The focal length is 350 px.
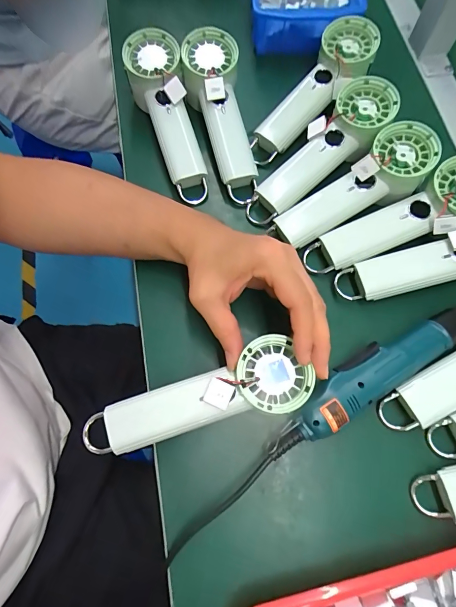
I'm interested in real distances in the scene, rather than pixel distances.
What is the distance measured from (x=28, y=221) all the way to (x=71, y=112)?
43.1cm

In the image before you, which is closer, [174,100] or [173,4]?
[174,100]

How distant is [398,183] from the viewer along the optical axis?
1.157 ft

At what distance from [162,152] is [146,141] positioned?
44mm

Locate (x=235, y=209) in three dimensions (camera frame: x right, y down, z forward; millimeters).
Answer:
(9, -107, 399)

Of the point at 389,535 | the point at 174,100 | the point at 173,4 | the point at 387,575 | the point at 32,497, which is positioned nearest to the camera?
the point at 387,575

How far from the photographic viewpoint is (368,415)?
1.059 ft

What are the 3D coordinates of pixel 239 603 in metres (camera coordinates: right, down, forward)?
(0.009, 0.240, 0.278)

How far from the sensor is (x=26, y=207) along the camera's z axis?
34.5 cm

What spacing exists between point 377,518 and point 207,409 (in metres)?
0.176

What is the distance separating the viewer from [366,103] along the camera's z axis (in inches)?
14.76

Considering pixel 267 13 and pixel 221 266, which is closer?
pixel 221 266

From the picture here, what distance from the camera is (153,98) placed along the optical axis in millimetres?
392

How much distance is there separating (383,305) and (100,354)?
38.6 centimetres

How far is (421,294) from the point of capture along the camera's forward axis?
0.357 metres

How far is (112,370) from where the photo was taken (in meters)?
0.500

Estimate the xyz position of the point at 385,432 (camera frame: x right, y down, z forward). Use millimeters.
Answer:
(145, 119, 321)

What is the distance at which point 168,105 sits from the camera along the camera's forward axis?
0.388 metres

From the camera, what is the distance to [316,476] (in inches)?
12.24

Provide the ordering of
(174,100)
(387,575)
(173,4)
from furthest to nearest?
(173,4) → (174,100) → (387,575)

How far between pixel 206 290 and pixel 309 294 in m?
0.082

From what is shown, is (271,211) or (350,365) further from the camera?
(271,211)

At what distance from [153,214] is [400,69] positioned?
38.4cm
